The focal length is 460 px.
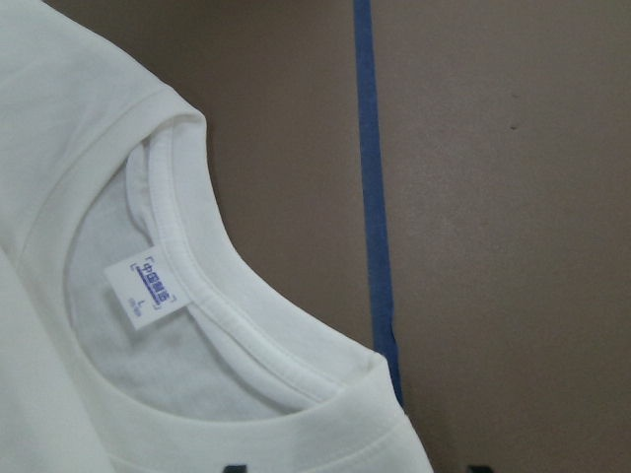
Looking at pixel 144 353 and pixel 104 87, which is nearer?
pixel 144 353

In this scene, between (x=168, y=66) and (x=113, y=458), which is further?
(x=168, y=66)

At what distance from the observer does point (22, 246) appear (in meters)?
0.203

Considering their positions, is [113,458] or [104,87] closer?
[113,458]

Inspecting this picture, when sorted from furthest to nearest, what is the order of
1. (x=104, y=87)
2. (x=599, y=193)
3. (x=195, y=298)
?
(x=104, y=87) > (x=599, y=193) > (x=195, y=298)

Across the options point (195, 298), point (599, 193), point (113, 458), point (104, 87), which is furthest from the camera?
point (104, 87)

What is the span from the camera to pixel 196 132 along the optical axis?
0.230 m

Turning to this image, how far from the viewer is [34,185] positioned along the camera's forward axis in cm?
21.6

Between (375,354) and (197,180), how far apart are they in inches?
4.51

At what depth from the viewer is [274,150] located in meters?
0.226

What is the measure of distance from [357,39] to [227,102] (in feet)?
0.273

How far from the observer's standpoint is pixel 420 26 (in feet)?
0.856

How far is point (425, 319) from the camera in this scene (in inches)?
7.54

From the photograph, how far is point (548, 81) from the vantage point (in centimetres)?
24.5

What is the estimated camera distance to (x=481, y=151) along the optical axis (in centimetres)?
22.7

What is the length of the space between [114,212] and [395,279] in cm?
13.2

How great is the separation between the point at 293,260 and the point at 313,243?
0.47 inches

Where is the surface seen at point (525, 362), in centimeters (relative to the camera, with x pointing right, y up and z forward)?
(8.4, -5.1, 18.4)

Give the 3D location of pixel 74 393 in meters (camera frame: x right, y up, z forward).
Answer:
(-0.095, -0.062, 0.178)

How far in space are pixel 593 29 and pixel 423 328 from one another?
0.207 metres

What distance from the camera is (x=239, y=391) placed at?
0.178 m

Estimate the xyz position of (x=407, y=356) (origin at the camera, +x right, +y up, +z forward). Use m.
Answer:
(0.037, -0.049, 0.185)

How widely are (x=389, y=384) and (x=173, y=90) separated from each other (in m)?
0.182
